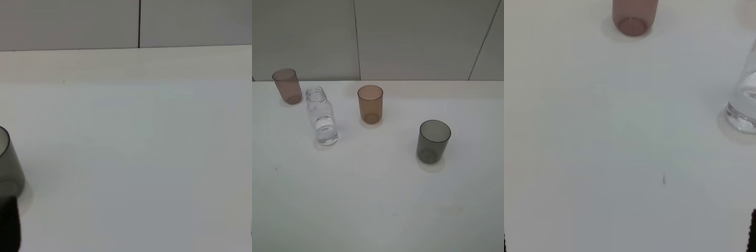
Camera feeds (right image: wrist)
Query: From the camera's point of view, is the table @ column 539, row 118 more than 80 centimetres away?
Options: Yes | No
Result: No
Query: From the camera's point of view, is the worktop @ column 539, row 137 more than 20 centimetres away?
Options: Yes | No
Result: Yes
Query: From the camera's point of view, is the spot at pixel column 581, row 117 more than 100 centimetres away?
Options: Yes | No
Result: No
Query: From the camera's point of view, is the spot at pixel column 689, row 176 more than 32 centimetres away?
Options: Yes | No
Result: Yes
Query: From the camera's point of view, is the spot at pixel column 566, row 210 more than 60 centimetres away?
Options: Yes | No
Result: No
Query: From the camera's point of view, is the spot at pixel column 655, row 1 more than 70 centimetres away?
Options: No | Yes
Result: No
